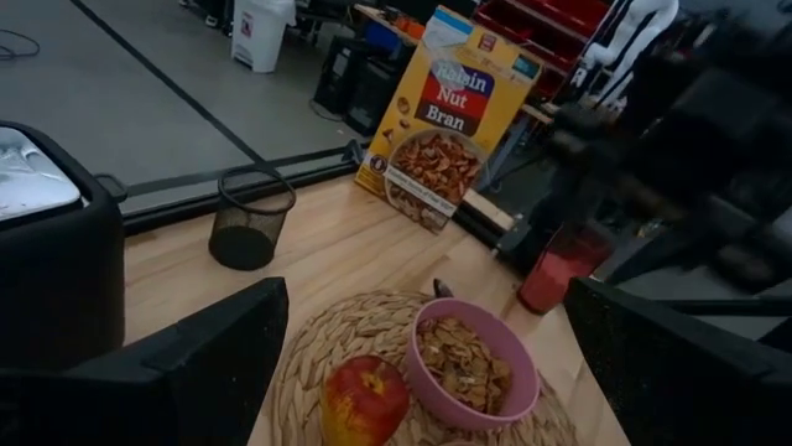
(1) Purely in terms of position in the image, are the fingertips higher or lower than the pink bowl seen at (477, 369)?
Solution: Higher.
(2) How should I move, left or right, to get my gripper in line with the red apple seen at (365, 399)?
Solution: Left.
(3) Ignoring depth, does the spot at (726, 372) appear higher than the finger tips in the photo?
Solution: No.
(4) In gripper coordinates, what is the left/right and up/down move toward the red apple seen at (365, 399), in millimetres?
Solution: 38 mm to the left, then 188 mm down.
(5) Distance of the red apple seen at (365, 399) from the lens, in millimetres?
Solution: About 324 mm.
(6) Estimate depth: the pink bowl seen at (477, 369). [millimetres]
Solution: About 436 mm.
